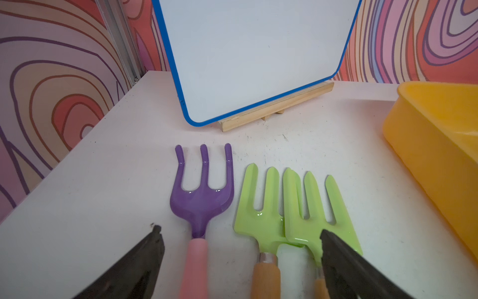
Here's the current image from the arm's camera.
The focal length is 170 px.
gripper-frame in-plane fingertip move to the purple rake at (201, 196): 0.04 m to the left and 0.04 m down
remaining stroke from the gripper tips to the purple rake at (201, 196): 0.08 m
